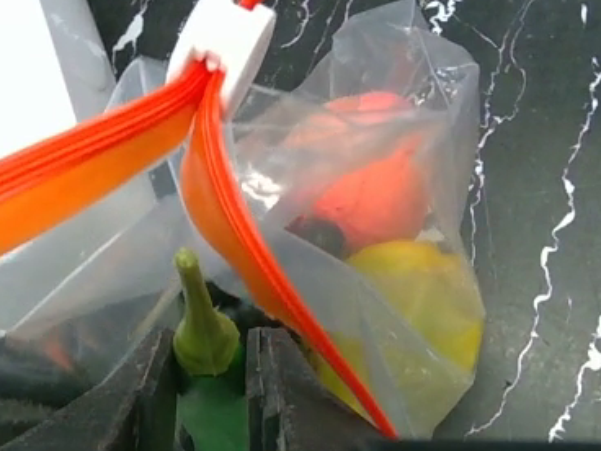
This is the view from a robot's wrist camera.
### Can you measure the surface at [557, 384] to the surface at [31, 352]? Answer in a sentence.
The surface at [557, 384] and the surface at [31, 352] sit about 282 mm from each other.

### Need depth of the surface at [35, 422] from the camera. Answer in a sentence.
Relative to the camera, the surface at [35, 422] sits at a depth of 102 mm.

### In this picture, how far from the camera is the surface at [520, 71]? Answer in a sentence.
The depth of the surface at [520, 71] is 377 mm.

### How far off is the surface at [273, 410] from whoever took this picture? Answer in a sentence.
Along the camera's viewing axis, the surface at [273, 410] is 99 mm out.

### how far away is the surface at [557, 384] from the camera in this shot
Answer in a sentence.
The depth of the surface at [557, 384] is 332 mm.

